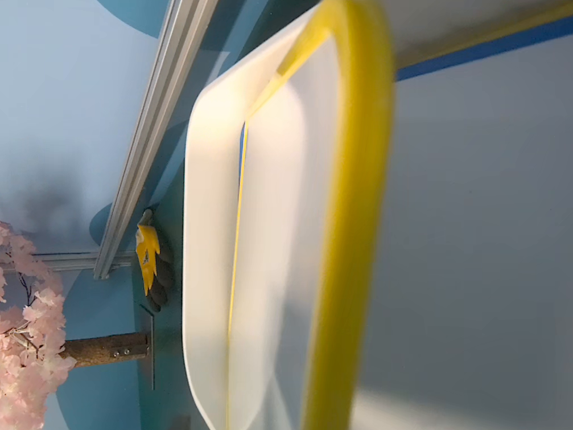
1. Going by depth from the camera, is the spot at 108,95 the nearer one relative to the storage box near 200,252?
No.
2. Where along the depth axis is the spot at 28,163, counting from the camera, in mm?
Approximately 519mm.
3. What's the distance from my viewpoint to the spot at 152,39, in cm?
Estimated at 38.6cm.
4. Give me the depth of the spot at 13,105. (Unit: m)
It's 0.413m away.
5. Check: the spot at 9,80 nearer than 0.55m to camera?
Yes.
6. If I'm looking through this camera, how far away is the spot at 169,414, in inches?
Approximately 25.5in.
